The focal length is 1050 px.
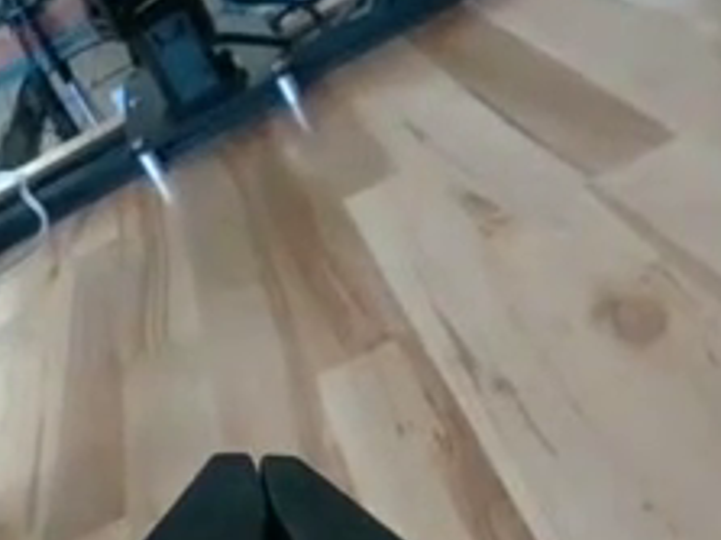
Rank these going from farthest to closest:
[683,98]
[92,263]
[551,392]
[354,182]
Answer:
[92,263] > [354,182] > [683,98] > [551,392]

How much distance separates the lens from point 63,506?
1.393ft

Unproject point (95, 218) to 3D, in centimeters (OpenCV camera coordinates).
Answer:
(-18.7, -3.7, 72.3)

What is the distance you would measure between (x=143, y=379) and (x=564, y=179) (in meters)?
0.210

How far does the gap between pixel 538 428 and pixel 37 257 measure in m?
0.454

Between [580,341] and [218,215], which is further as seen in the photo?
[218,215]

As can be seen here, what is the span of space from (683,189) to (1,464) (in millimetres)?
321

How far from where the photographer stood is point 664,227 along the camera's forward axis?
41.6cm

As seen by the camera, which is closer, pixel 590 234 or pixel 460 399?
pixel 460 399

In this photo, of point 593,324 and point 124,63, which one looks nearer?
point 593,324

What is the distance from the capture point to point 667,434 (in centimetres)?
32.5

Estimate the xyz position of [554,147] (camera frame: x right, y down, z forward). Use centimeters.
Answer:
(8.6, -5.6, 51.0)

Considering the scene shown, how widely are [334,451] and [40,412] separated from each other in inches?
7.66

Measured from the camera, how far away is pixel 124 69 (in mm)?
810

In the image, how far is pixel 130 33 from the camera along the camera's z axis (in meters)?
0.703

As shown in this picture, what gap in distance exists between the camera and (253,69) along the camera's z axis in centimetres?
75.3

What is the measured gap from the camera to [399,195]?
540 mm

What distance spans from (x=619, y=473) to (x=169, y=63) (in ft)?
1.618

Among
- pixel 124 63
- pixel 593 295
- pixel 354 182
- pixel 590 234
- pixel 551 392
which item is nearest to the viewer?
pixel 551 392

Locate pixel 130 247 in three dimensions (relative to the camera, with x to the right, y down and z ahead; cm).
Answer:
(-14.3, -1.4, 64.2)

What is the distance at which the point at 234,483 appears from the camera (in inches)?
3.75

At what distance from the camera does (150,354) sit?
511mm

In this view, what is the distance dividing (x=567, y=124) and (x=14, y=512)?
31.4 centimetres
